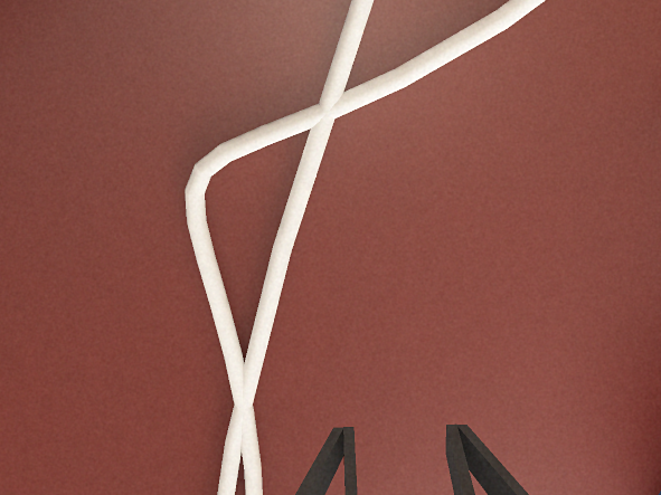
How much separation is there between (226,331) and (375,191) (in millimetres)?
50

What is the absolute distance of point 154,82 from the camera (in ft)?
0.638

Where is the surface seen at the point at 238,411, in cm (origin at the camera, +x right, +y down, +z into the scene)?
(-2.3, 4.2, 22.0)

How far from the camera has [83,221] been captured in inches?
8.12

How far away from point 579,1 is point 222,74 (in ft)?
0.262

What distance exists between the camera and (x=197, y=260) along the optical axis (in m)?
0.206

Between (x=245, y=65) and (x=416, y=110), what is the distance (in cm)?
4.0

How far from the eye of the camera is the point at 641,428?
226mm

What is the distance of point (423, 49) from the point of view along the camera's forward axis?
192mm

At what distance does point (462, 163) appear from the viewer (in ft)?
0.659

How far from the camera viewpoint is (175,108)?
0.197m

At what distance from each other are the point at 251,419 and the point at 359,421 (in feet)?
0.093

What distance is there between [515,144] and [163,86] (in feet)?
0.265

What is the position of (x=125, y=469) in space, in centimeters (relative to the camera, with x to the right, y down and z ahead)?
(-5.4, 5.9, 23.1)

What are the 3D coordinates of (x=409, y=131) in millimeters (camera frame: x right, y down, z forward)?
(18, -27, 198)

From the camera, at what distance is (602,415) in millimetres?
225

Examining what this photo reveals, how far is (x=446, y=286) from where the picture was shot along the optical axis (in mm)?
212
